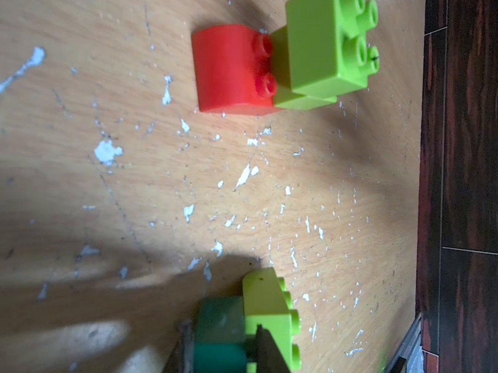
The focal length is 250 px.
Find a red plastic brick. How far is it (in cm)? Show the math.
Pixel: (230, 49)
Edge pixels: (196, 75), (270, 66)
Span in the image = √((270 - 196)² + (75 - 66)²) = 75 px
Real span ≈ 3.4 cm
Depth = focal length · real span / span in the image = 250 · 3.4 / 75 = 11.3 cm
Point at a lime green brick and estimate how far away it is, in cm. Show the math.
Pixel: (330, 16)
Edge pixels: (287, 38), (365, 34)
Span in the image = √((365 - 287)² + (38 - 34)²) = 78 px
Real span ≈ 2.8 cm
Depth = focal length · real span / span in the image = 250 · 2.8 / 78 = 9.0 cm
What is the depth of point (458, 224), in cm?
53.0
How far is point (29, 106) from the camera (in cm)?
7.3
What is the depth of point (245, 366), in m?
0.089
